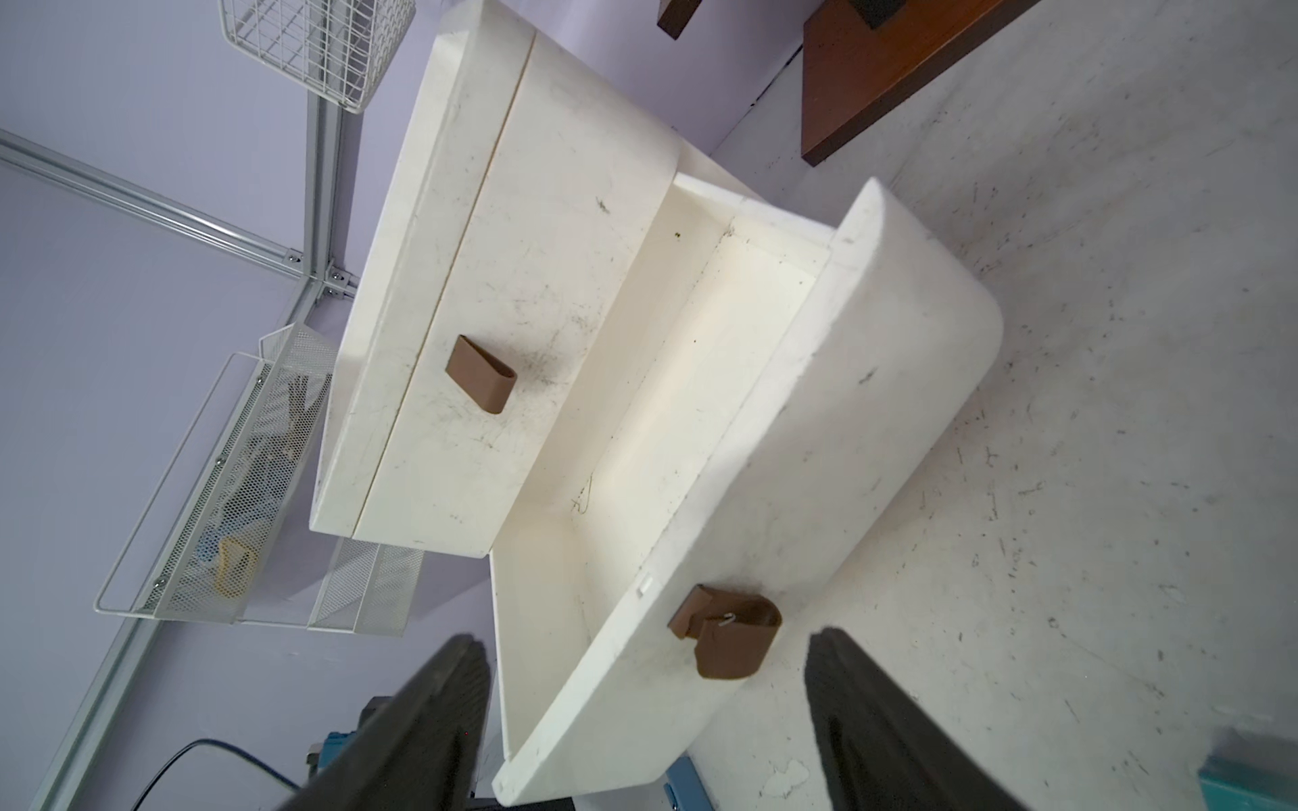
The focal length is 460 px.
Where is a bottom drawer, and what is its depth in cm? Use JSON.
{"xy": [795, 347], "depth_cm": 13.2}
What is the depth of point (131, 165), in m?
0.59
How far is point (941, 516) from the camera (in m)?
0.22
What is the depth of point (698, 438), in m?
0.26
